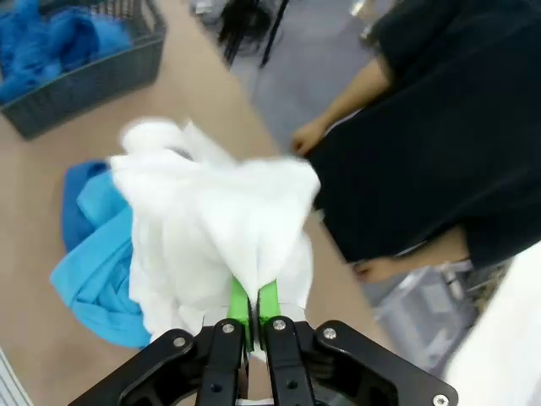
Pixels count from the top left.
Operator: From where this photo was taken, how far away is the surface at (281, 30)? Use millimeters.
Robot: 1881mm
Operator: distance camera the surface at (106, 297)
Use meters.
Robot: 0.337m
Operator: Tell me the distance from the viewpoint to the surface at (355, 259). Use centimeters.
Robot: 73.5cm
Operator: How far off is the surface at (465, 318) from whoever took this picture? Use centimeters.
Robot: 176.9cm
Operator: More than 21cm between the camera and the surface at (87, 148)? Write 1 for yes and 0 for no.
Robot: 1
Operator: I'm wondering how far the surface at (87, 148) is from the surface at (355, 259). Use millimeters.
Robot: 634mm
